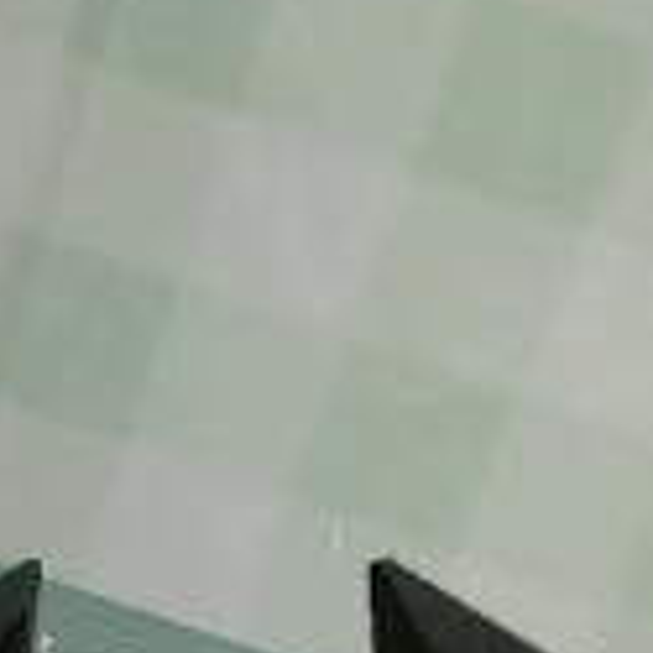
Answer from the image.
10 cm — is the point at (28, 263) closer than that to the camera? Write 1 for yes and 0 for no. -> 0
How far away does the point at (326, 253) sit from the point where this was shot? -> Approx. 26.6 cm
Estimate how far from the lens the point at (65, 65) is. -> Approx. 25.8 cm
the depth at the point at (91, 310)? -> Approx. 26.9 cm
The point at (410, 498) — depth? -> Approx. 27.6 cm
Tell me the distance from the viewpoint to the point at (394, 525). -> Approx. 27.7 cm
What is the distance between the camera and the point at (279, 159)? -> Approx. 26.2 cm
